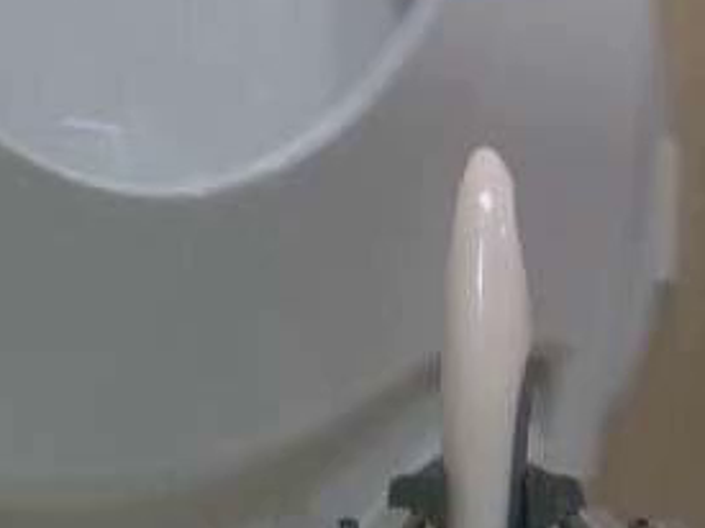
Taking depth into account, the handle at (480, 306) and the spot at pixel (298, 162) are 7.7 cm apart.
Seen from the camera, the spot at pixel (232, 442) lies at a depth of 26.6 cm.
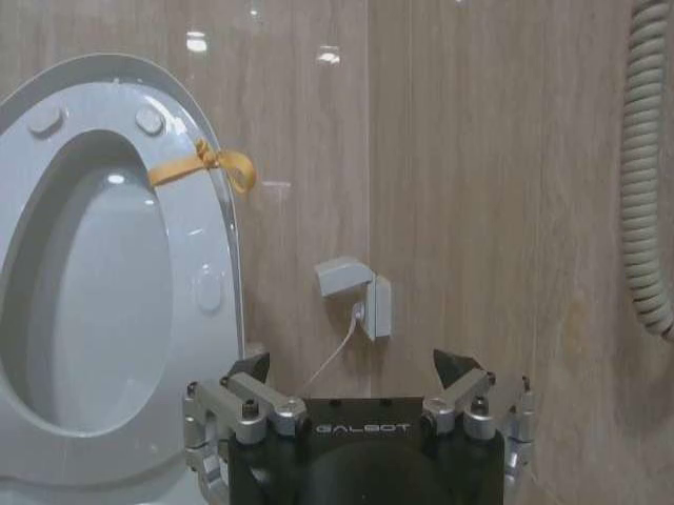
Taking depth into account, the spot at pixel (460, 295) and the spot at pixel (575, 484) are 24.8 cm apart.
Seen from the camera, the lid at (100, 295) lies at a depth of 48.7 cm.
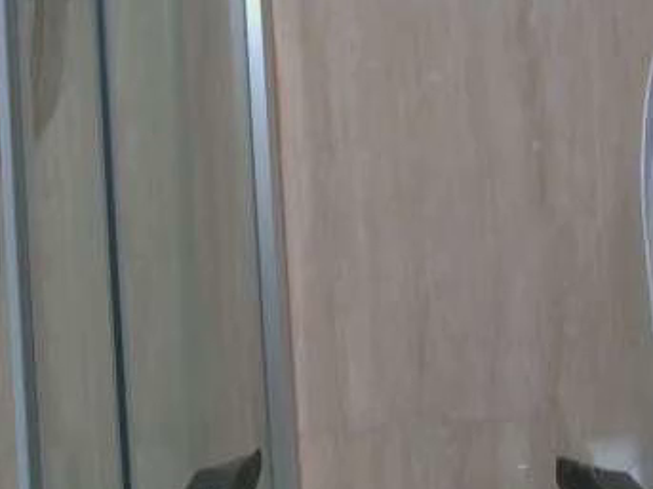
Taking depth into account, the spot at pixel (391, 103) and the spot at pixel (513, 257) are 23.7 cm apart.
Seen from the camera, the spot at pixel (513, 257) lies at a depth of 84.1 cm.
